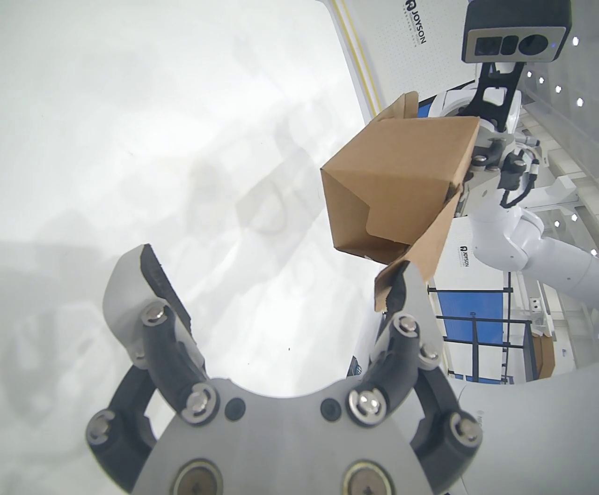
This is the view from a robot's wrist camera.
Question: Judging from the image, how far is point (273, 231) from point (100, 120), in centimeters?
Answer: approx. 18.8 cm

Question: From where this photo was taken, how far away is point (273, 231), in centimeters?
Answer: approx. 28.2 cm

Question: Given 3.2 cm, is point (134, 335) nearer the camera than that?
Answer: no

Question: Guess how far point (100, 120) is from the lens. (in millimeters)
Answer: approx. 147 mm

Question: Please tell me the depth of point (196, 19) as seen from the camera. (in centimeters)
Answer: approx. 21.0 cm

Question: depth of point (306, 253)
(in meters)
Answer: approx. 0.337 m

